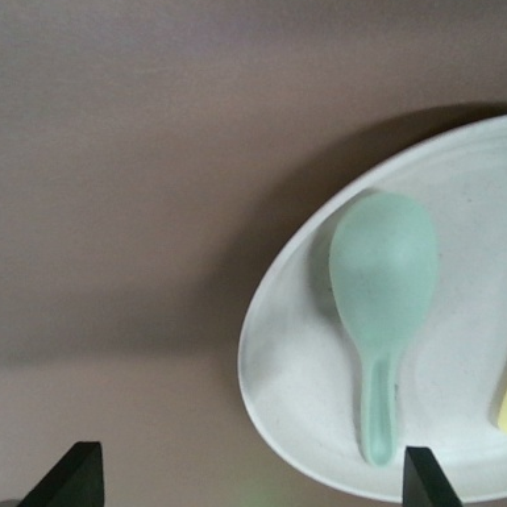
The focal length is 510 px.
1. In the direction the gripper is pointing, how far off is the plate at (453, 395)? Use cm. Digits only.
7.3
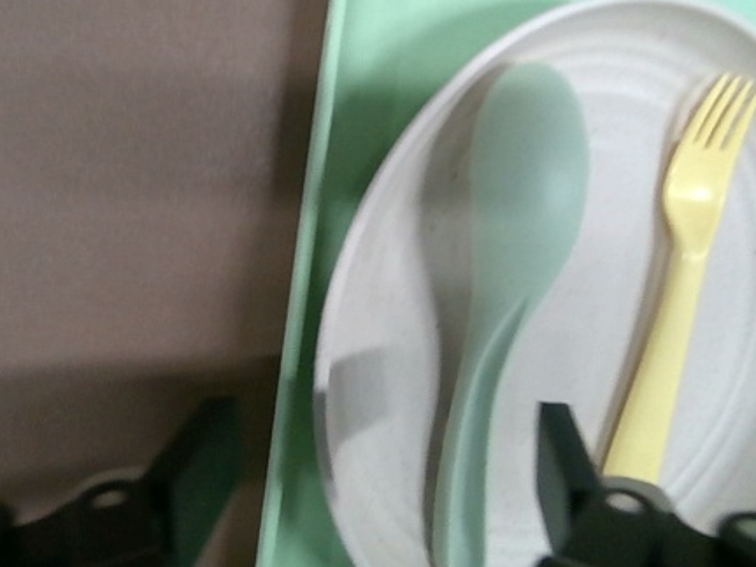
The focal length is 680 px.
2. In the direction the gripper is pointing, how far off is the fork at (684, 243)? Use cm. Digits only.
6.6
